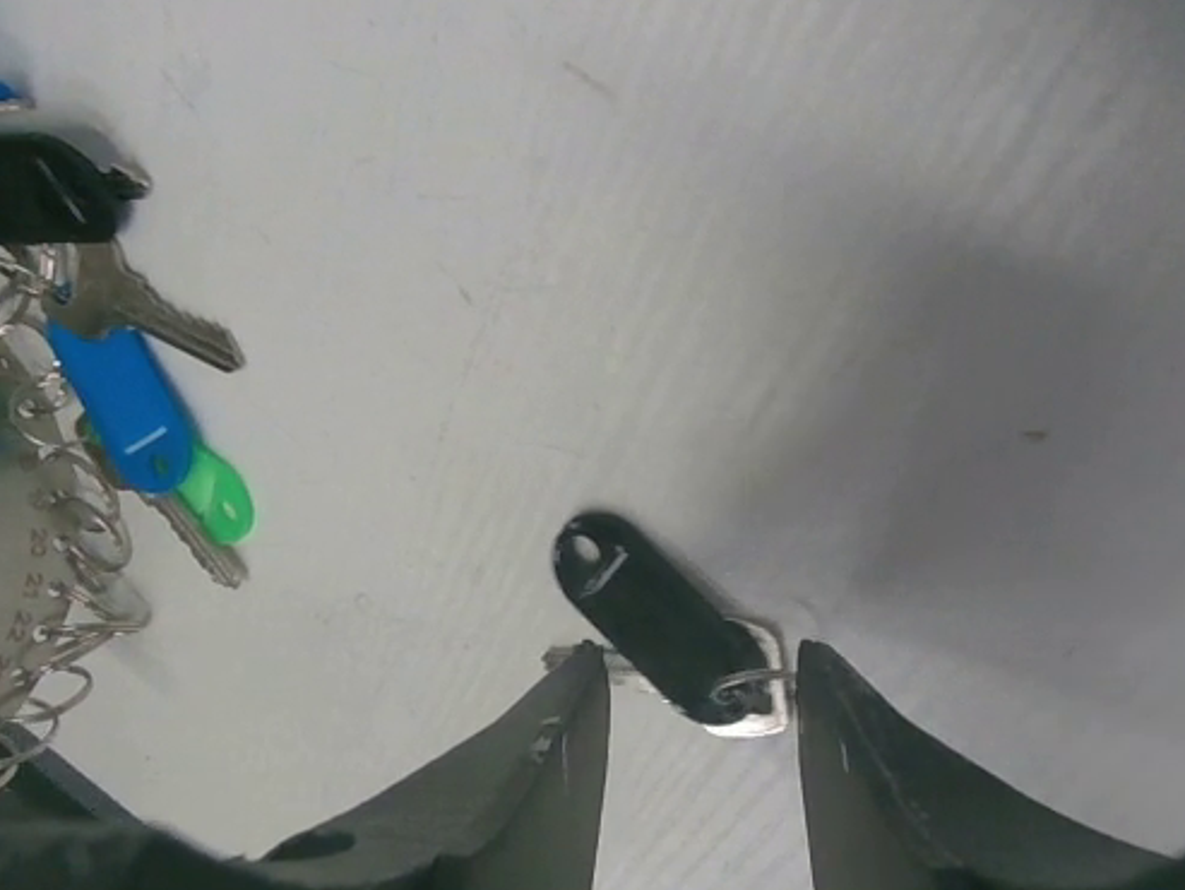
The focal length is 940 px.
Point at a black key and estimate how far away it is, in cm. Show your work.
Location: (654, 619)
Opposite edges: (553, 547), (787, 725)
Span in the image = sqrt((787 - 553)^2 + (725 - 547)^2) = 294 px
True span ≈ 5.5 cm
Depth = focal length * true span / span in the image = 940 * 5.5 / 294 = 17.6 cm
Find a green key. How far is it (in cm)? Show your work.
Location: (215, 501)
Opposite edges: (192, 466), (249, 535)
Span in the image = sqrt((249 - 192)^2 + (535 - 466)^2) = 89 px
True span ≈ 2.0 cm
Depth = focal length * true span / span in the image = 940 * 2.0 / 89 = 21.1 cm
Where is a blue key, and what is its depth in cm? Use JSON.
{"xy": [118, 410], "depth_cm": 20.5}
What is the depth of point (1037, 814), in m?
0.082
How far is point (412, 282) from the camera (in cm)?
16.9
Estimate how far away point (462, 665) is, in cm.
20.5
